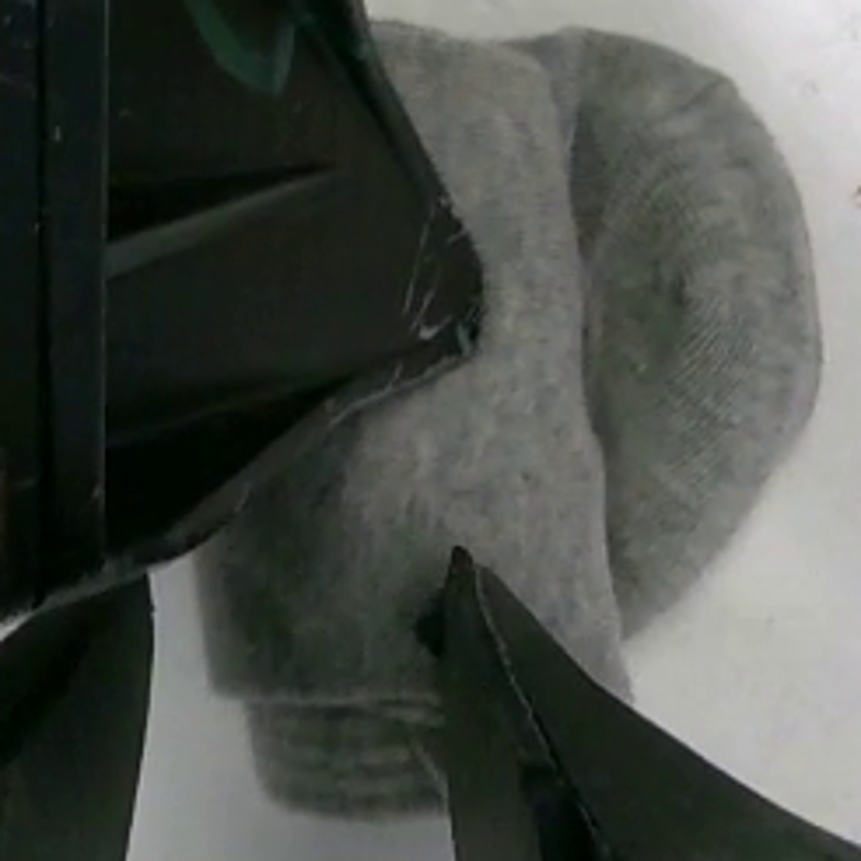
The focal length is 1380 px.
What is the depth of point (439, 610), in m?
0.149
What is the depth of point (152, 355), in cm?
11.3
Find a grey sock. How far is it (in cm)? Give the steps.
Position in the image: (628, 407)
Opposite edges: (394, 809), (653, 47)
Span in the image = √((653 − 394)² + (809 − 47)²) = 805 px
Real span ≈ 10.0 cm
Distance = focal length × real span / span in the image = 1380 × 10.0 / 805 = 17.1 cm
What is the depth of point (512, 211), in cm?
15.7
